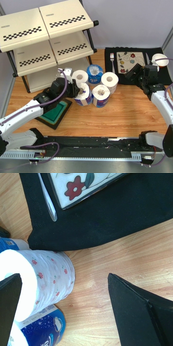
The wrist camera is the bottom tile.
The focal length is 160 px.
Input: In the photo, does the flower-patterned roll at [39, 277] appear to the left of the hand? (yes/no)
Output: Yes
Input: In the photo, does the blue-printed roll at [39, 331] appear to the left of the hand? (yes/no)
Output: Yes
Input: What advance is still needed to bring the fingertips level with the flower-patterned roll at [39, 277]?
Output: 3.7 cm
